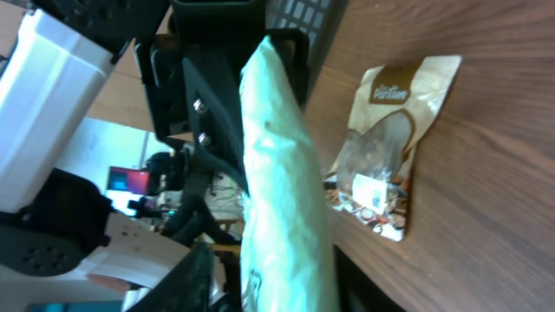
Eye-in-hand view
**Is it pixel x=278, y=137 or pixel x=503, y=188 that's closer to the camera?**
pixel x=278, y=137

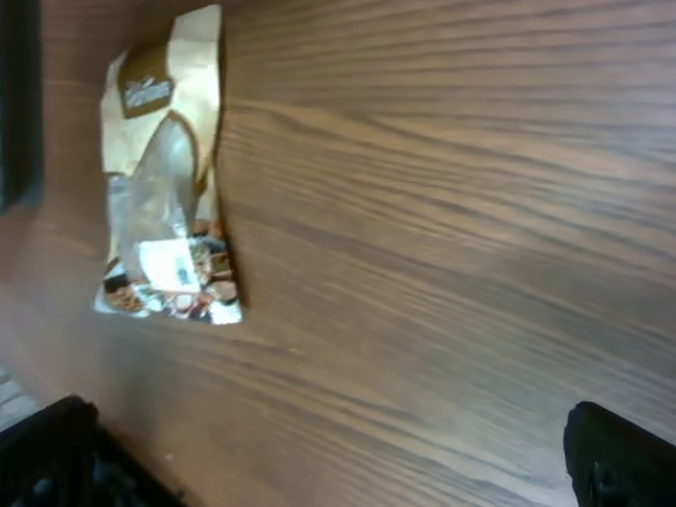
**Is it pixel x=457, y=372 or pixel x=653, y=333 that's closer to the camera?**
pixel x=653, y=333

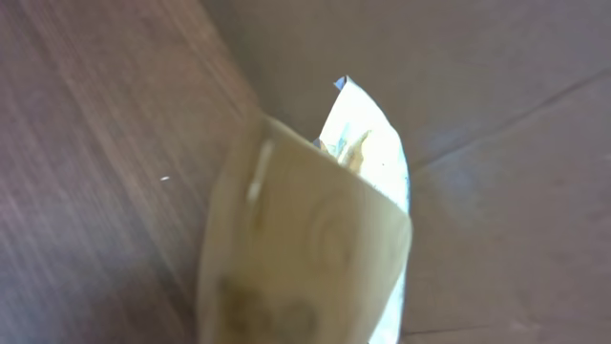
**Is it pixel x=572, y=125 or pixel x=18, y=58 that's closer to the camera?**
pixel x=572, y=125

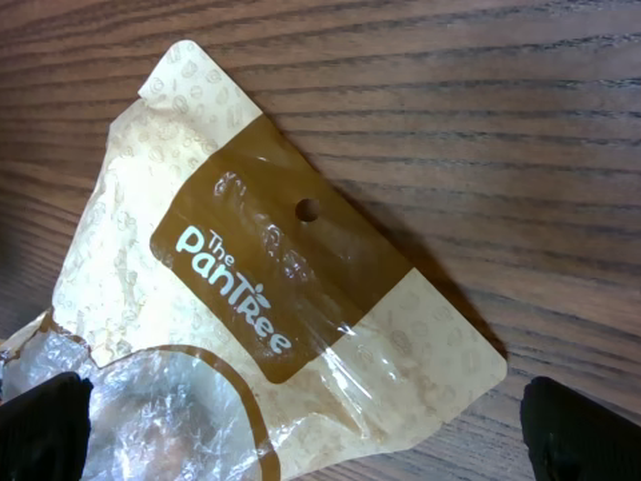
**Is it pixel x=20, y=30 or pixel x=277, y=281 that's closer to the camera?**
pixel x=277, y=281

